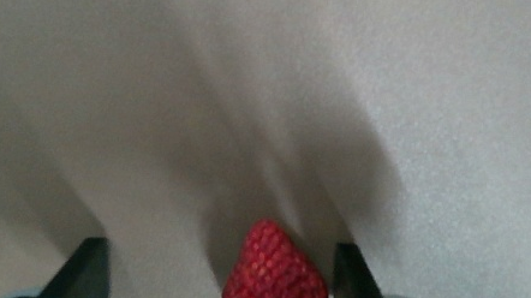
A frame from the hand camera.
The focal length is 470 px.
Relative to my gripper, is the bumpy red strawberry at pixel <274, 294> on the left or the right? Should be right.
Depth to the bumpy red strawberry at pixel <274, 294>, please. The camera is 13.3 cm from the bumpy red strawberry at pixel <274, 294>.
